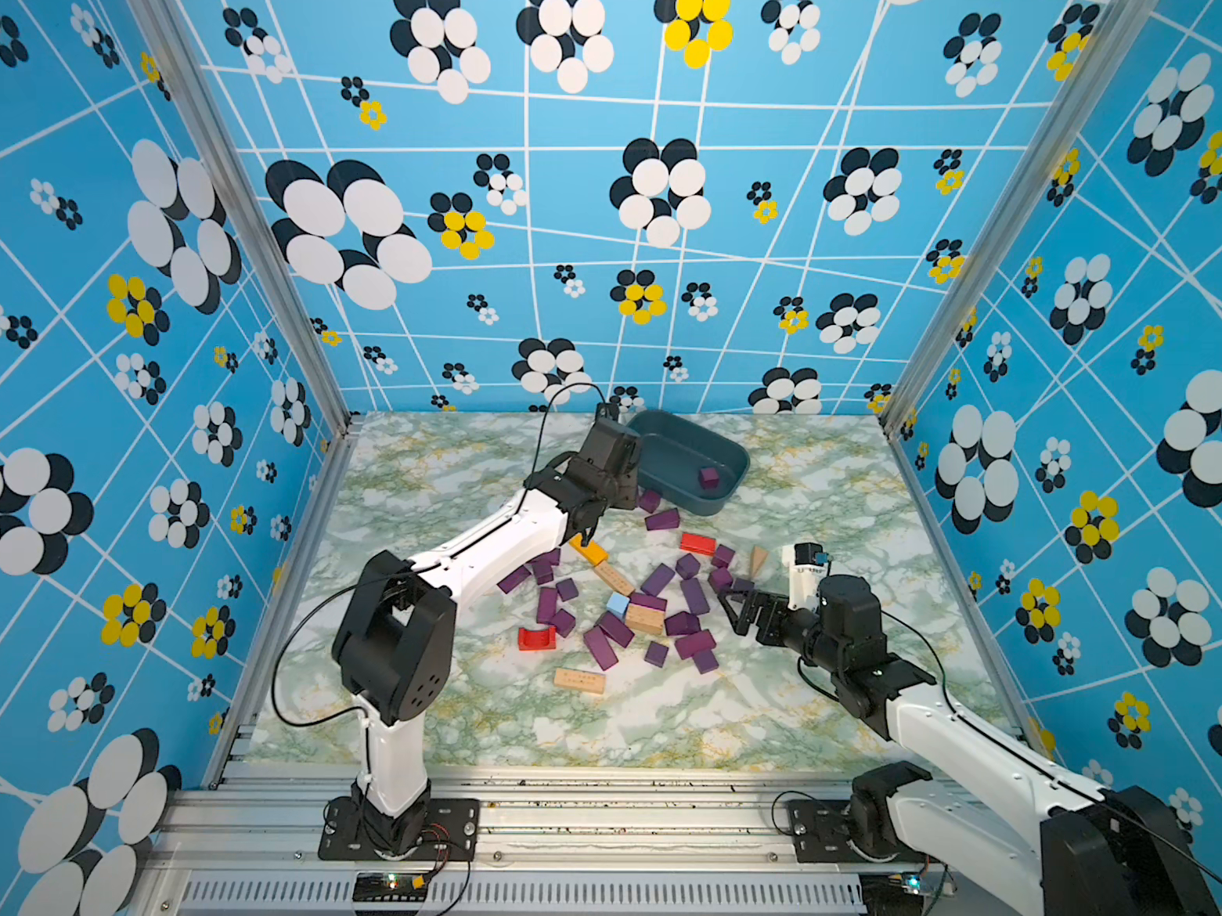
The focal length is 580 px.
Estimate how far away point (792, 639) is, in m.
0.755
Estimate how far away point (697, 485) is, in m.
1.121
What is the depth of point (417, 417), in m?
1.241
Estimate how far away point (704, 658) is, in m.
0.896
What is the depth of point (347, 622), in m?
0.511
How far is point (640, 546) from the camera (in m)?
1.032
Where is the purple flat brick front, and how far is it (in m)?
(686, 645), 0.917 m
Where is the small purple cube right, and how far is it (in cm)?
(704, 661), 89.4 cm
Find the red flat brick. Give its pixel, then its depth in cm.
(704, 545), 101.4 cm
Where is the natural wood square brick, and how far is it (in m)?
(639, 618), 0.918 m
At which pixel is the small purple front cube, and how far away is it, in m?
(655, 655), 0.899 m
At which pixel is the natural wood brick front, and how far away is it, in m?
(571, 678), 0.871 m
